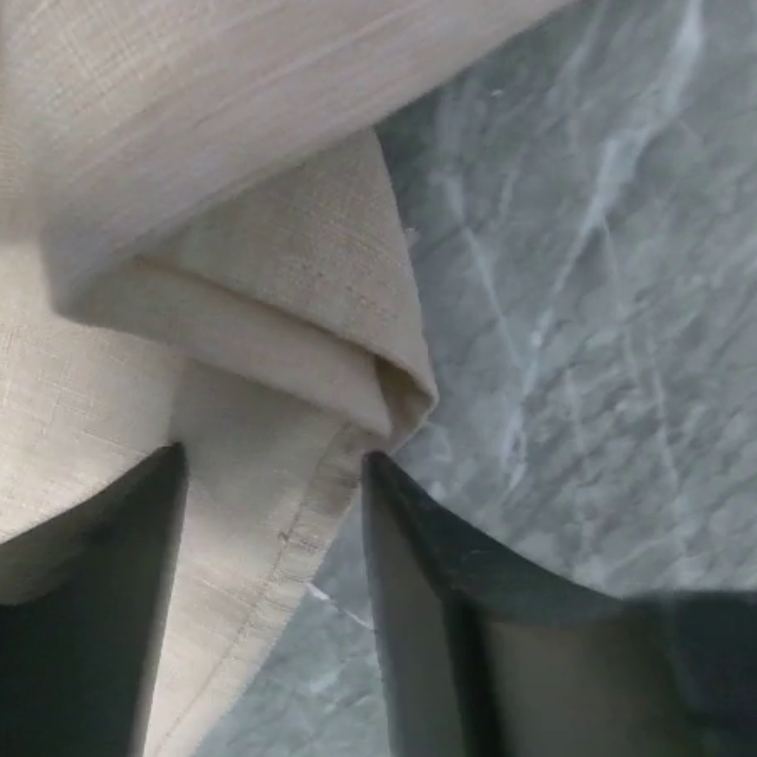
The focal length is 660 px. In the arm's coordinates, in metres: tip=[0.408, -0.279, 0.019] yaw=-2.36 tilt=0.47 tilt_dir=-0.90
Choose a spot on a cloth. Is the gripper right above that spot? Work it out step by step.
Cloth: pixel (83, 229)
Where the gripper would land: (272, 463)
Offset right in the image ≈ -0.025 m
Offset up in the image ≈ 0.060 m
Image right, in the arm's axes = (cos(yaw), sin(yaw)) = (cos(-2.36), sin(-2.36)) = (-0.710, -0.704)
Image up, in the arm's axes = (-sin(yaw), cos(yaw)) = (0.704, -0.710)
Move = offset right × image right + offset up × image up = -0.025 × (-0.710, -0.704) + 0.060 × (0.704, -0.710) = (0.060, -0.025) m
Target = tip + move = (0.408, -0.279) + (0.060, -0.025) = (0.468, -0.304) m
Distance to move = √(0.060² + (-0.025)²) = 0.065 m
Lined up (within 0.02 m)? 0.065 ≥ 0.02, so no
